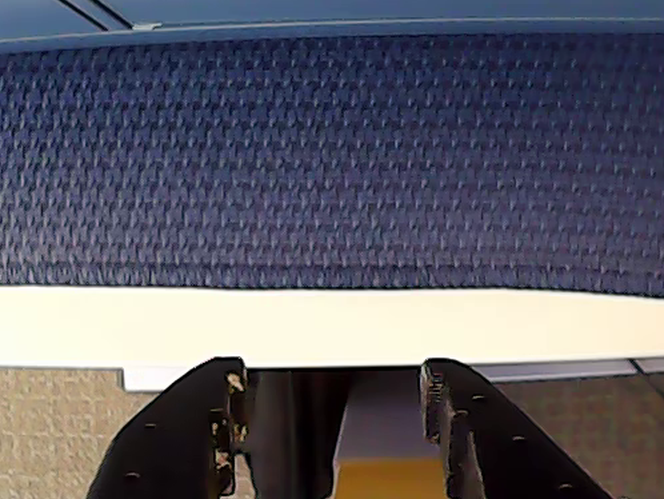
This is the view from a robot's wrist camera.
**Question:** distance from camera to the spot at pixel (263, 183), in metres? No need to be exact.
**Answer:** 0.32 metres

**Question:** distance from camera to the spot at pixel (336, 263), in metres? No need to be exact.
**Answer:** 0.32 metres

**Question:** distance from camera to the spot at pixel (515, 58), in metres? No need to be exact.
**Answer:** 0.31 metres

**Question:** distance from camera to the spot at pixel (90, 228), in metres? No need to be exact.
**Answer:** 0.33 metres

**Question:** distance from camera to the spot at pixel (220, 196), in metres? No need to be exact.
**Answer:** 0.32 metres

